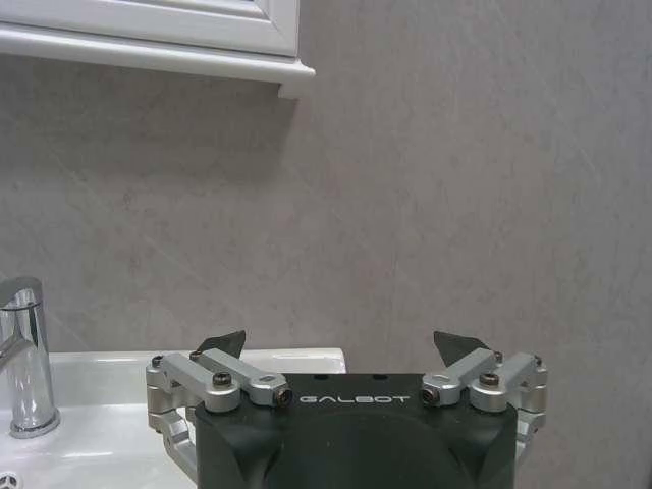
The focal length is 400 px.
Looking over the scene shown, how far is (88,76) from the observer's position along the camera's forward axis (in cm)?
48.3

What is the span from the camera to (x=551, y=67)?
595 mm

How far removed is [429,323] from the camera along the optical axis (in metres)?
0.638

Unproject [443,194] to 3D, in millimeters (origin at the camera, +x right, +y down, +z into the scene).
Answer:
(187, -81, 600)

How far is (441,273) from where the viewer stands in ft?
2.050

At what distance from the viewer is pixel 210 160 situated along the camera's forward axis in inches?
20.80

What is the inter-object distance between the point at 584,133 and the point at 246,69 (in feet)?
1.777

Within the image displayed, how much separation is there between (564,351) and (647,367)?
0.628 ft

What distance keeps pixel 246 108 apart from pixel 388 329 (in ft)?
1.280

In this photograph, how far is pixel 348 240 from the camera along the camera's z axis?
58.6 cm

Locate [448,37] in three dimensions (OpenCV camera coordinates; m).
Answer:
(0.182, -0.299, 0.558)

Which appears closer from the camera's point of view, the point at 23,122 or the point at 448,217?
the point at 23,122

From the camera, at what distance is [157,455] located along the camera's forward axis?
46.6 centimetres

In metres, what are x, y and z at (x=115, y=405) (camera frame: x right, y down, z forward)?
(-0.277, 0.215, 0.531)

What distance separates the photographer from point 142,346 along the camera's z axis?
0.557 meters

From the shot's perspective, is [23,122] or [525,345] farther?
[525,345]

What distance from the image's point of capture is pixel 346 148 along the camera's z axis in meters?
0.560

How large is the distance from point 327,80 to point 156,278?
0.358 metres

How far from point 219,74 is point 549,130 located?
1.652 feet

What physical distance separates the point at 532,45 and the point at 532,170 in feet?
0.606
